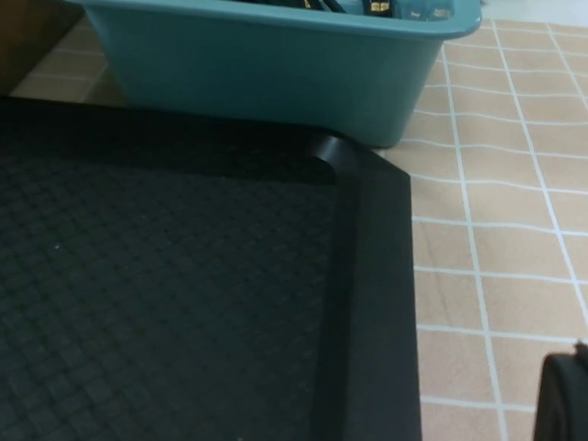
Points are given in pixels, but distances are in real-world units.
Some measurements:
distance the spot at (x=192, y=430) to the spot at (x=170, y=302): 7 cm
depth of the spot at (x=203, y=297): 32 cm
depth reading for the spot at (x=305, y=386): 29 cm
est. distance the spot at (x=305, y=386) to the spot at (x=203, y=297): 7 cm
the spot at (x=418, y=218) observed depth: 39 cm
